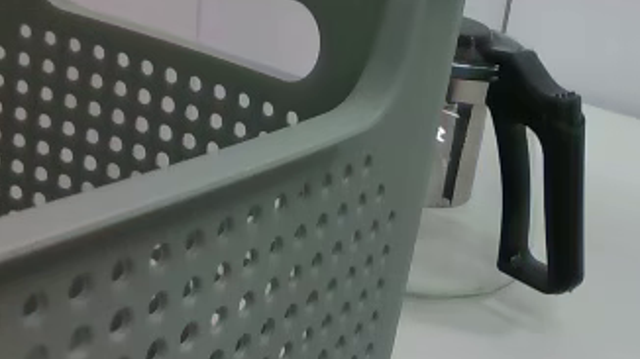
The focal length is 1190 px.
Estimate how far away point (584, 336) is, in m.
0.565
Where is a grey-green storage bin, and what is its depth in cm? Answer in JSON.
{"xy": [132, 244], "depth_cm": 21.3}
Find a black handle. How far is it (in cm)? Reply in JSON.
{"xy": [525, 97], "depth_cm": 52.8}
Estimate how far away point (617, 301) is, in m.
0.610
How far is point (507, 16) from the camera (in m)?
0.989
